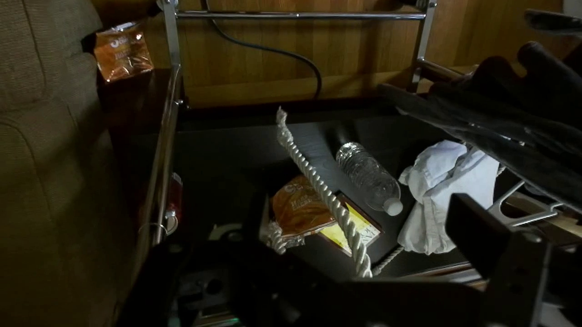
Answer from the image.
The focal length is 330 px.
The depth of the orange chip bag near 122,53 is 85.1 cm.
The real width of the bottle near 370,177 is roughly 5.5 cm.
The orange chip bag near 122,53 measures 12.8 cm across.
